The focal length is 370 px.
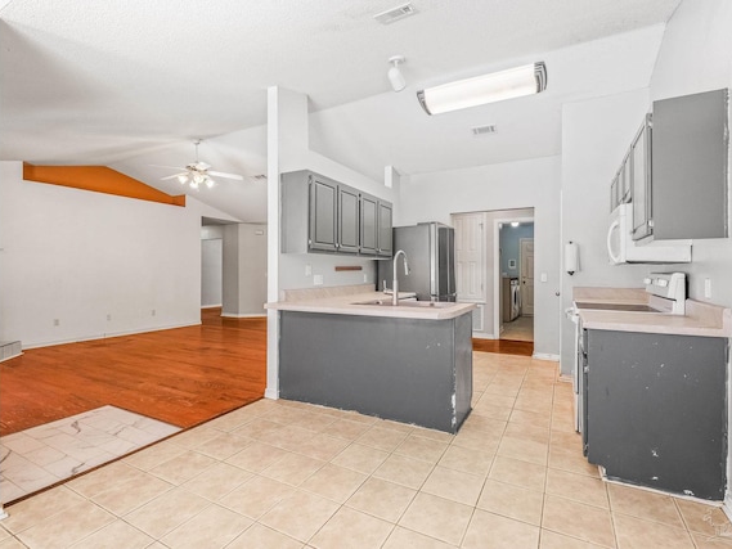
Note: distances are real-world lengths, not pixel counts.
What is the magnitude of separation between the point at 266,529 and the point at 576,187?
4.19m

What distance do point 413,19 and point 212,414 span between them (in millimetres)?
3362

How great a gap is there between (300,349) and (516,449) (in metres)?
1.85

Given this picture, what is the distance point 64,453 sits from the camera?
2.41 meters

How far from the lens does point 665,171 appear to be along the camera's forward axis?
6.13 ft

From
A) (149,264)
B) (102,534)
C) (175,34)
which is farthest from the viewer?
(149,264)

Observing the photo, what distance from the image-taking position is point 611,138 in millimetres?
3895

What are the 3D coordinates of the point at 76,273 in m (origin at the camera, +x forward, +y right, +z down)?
(6.22, -4.87, -0.02)

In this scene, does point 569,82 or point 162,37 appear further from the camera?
point 569,82

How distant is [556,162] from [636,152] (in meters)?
3.20

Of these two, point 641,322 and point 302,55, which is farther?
point 302,55

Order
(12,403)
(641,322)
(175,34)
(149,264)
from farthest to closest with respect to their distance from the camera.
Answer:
(149,264) → (12,403) → (175,34) → (641,322)

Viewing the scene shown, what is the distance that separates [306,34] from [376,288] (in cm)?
337

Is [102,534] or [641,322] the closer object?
[102,534]

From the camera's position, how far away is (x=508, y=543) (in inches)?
62.3

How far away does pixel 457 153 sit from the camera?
534 centimetres

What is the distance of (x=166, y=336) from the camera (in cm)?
675

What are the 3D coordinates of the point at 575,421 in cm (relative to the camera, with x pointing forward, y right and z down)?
(278, 156, 109)

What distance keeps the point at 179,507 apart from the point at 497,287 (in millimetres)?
5273

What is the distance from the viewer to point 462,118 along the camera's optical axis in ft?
14.8

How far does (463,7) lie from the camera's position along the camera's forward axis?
247cm

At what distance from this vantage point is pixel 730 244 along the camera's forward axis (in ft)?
5.91

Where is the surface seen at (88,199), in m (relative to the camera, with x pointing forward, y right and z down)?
(6.36, -4.78, -1.28)
